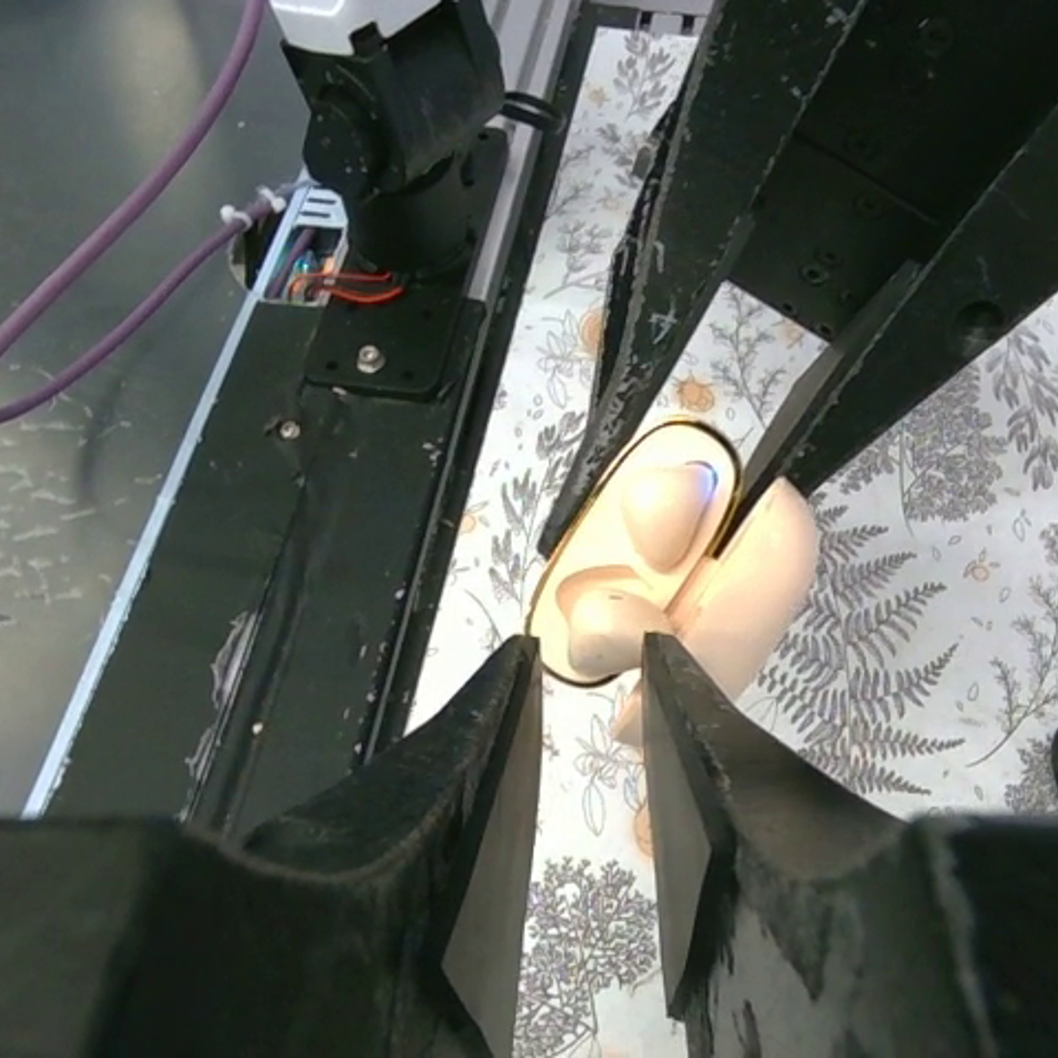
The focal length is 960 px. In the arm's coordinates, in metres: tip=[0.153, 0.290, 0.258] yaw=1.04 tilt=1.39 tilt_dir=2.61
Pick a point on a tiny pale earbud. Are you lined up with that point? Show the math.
Tiny pale earbud: pixel (666, 497)
Where the gripper would land if it went straight down: (595, 909)
Error right in the image ≈ 0.013 m
Error up in the image ≈ 0.026 m
Image right, in the arm's axes = (cos(yaw), sin(yaw)) = (cos(1.04), sin(1.04)) = (0.506, 0.862)
Image up, in the arm's axes = (-sin(yaw), cos(yaw)) = (-0.862, 0.506)
Move = error right × image right + error up × image up = 0.013 × (0.506, 0.862) + 0.026 × (-0.862, 0.506) = (-0.016, 0.024) m
Goal = tip + move = (0.153, 0.290) + (-0.016, 0.024) = (0.137, 0.314) m
Distance to move = √((-0.016)² + 0.024²) = 0.029 m
Lined up (within 0.02 m)? 0.029 ≥ 0.02, so no
